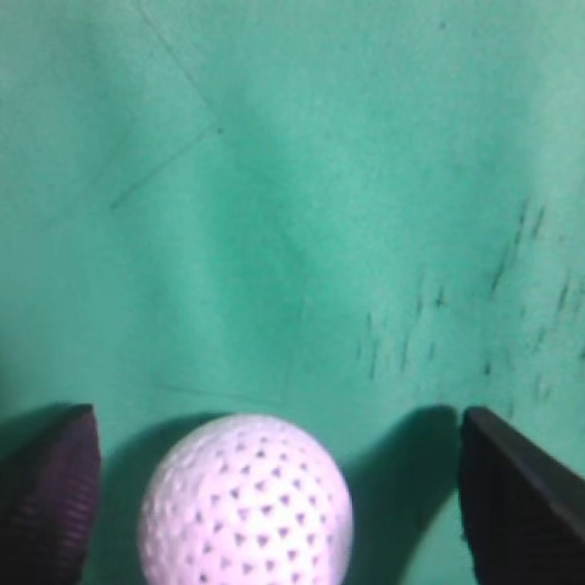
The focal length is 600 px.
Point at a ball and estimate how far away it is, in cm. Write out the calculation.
Pixel: (248, 505)
Edges: (144, 499), (350, 499)
Size in pixels = 350 - 144 = 206 px
Physical size ≈ 4.1 cm
Depth = focal length × physical size / size in pixels = 600 × 4.1 / 206 = 11.9 cm
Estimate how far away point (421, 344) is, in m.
0.13
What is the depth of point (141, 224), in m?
0.13
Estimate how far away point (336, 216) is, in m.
0.13
